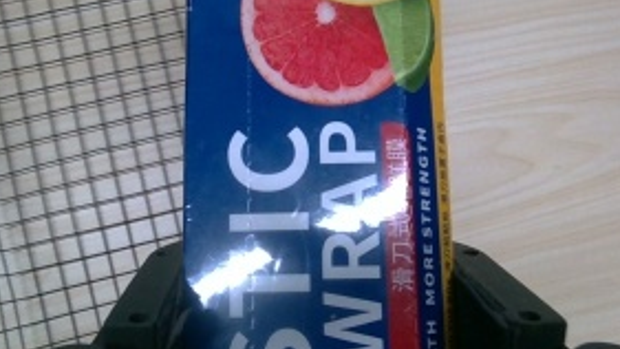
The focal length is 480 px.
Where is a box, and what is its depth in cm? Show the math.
Location: (312, 312)
Endpoints: (184, 245), (449, 245)
Apparent size = 449 − 184 = 265 px
True size ≈ 4.1 cm
Depth = focal length × true size ÷ apparent size = 480 × 4.1 ÷ 265 = 7.4 cm
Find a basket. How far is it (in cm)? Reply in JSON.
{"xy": [23, 202], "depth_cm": 24.8}
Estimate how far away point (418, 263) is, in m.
0.073
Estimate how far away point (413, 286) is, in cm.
7.2
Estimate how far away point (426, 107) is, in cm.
7.6
